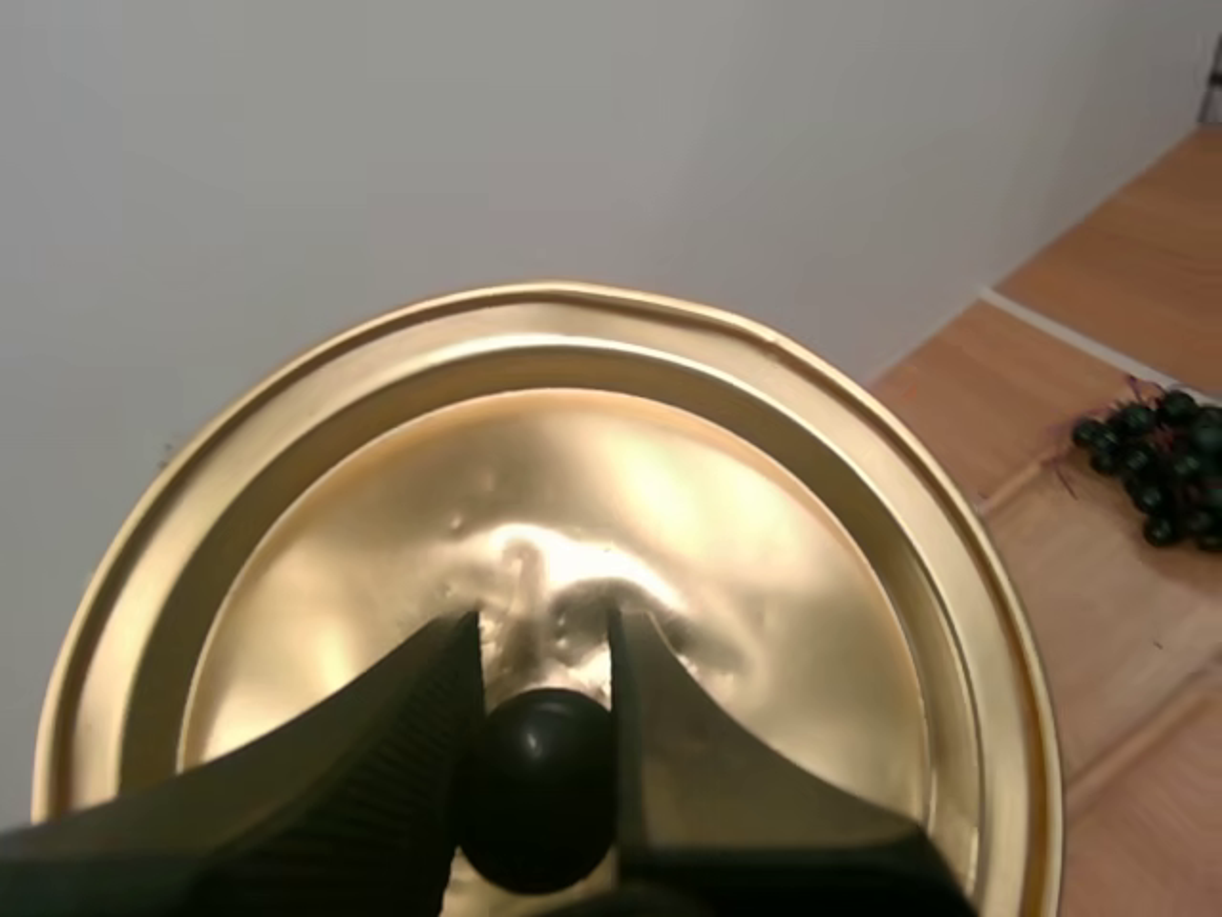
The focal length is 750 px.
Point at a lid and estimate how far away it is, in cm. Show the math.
Pixel: (537, 453)
Edge pixels: (121, 531), (1024, 624)
Apparent size = sqrt((1024 - 121)**2 + (624 - 531)**2) = 908 px
Actual size ~ 15.9 cm
Depth = focal length * actual size / apparent size = 750 * 15.9 / 908 = 13.1 cm
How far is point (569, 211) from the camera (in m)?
0.380
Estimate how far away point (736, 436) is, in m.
0.144
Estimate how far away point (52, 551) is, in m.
0.341
